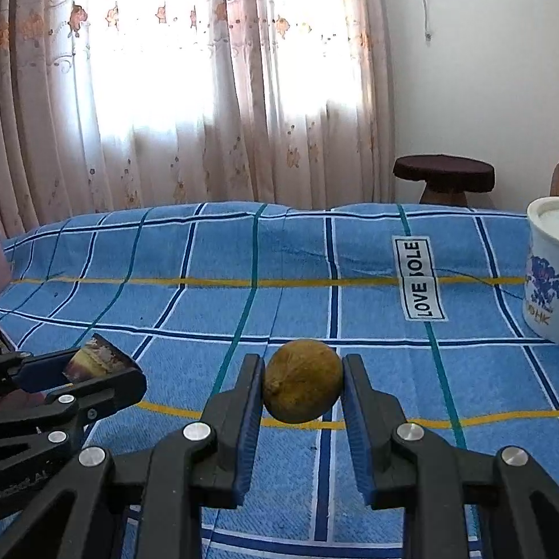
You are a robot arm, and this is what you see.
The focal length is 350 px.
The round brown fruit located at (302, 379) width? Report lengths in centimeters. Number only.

2.5

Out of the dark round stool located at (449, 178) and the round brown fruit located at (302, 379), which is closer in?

round brown fruit

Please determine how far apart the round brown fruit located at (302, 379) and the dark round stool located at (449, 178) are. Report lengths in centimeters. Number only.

191.1

